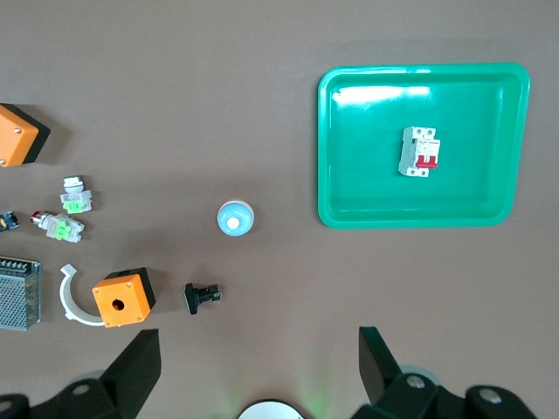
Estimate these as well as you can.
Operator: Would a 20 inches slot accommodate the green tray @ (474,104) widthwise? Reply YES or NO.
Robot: YES
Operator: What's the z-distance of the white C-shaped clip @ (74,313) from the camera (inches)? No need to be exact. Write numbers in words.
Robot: Twenty-five inches
